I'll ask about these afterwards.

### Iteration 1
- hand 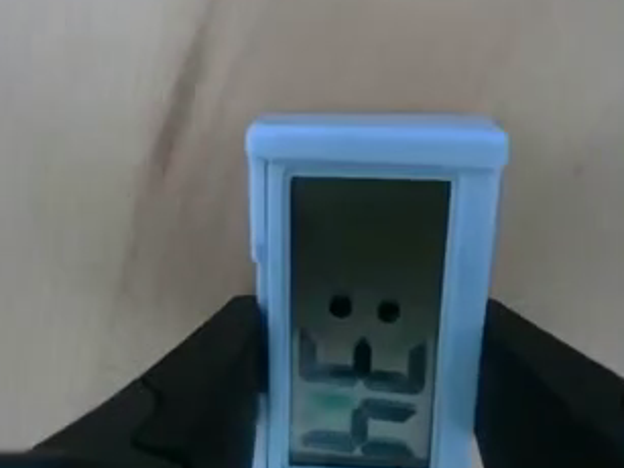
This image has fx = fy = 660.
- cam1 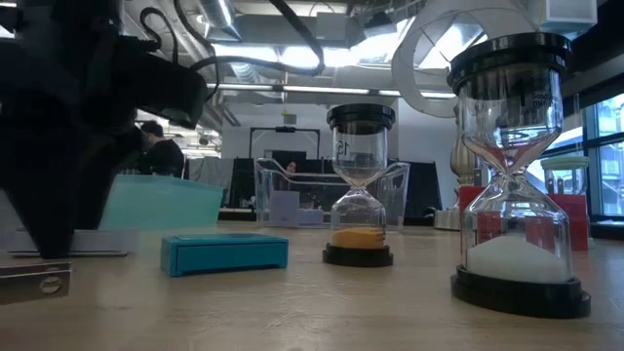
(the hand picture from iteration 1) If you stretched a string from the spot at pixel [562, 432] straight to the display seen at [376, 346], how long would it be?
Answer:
3.2 cm.

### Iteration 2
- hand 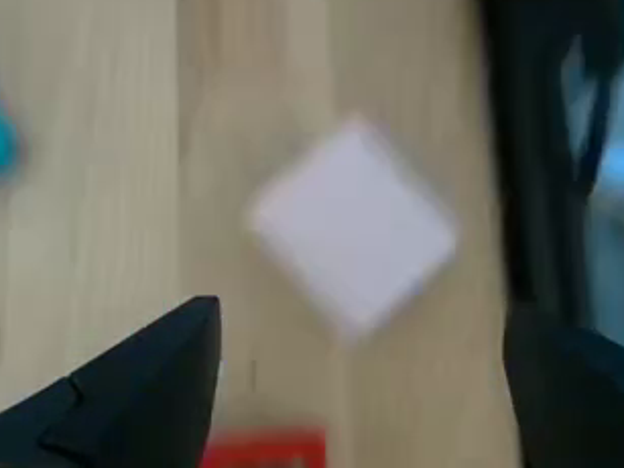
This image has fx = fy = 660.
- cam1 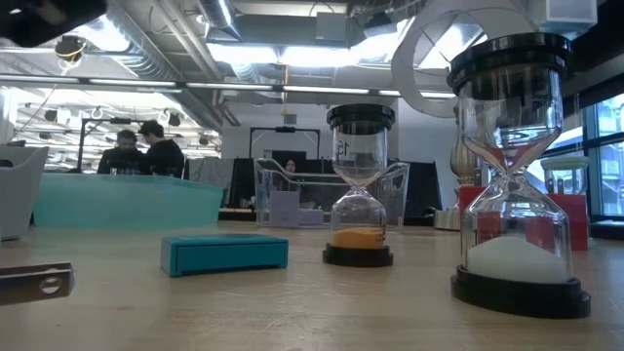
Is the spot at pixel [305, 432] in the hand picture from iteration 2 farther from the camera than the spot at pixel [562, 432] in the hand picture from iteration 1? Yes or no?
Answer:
Yes.

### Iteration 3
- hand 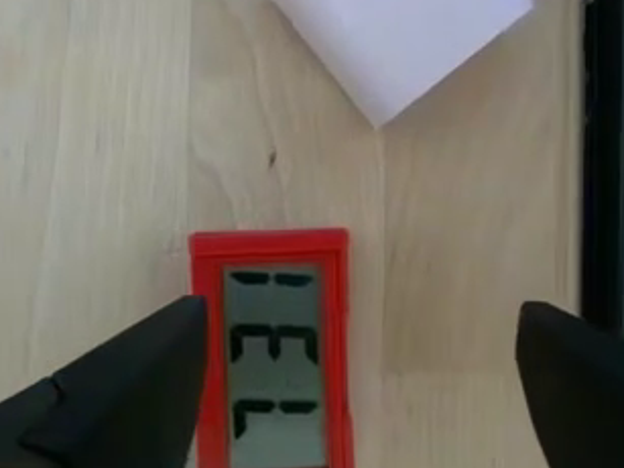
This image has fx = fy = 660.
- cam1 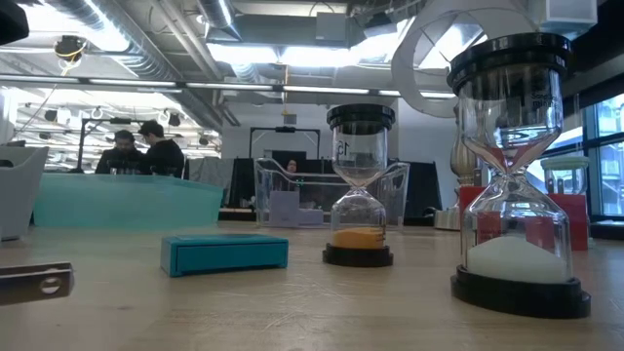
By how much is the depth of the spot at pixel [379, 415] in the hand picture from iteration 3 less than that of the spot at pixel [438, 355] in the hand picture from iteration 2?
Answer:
3.2 cm.
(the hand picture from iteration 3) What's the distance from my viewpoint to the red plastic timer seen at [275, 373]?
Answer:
14.7 cm.
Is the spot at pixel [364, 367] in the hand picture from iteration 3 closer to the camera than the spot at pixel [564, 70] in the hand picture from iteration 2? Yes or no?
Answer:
Yes.
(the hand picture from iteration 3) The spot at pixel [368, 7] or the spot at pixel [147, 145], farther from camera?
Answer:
The spot at pixel [147, 145].
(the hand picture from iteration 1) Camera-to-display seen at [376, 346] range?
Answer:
9.7 cm.
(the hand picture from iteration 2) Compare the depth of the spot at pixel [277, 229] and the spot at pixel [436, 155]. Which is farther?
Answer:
The spot at pixel [436, 155].
